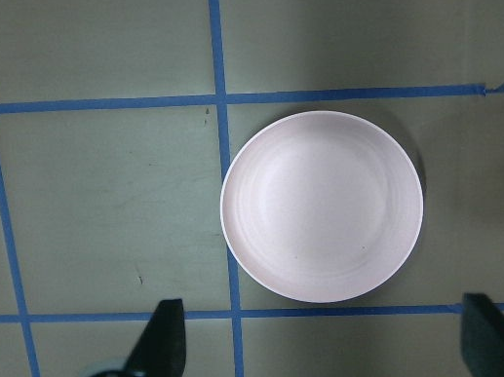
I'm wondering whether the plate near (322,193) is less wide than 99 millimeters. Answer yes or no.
no

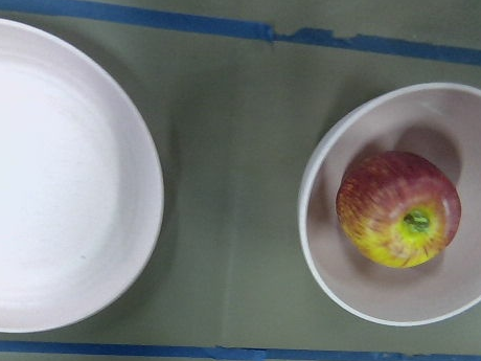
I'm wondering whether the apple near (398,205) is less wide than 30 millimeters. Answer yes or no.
no

